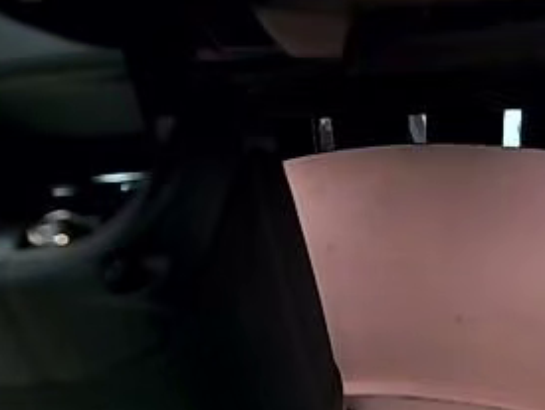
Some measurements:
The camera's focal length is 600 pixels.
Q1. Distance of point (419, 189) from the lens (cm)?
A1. 9.9cm

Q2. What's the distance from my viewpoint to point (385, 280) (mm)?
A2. 95mm

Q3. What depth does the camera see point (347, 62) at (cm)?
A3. 7.1cm

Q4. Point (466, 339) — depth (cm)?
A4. 9.0cm

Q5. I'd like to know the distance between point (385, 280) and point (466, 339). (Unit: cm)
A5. 1.6cm

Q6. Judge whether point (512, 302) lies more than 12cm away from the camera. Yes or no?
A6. no

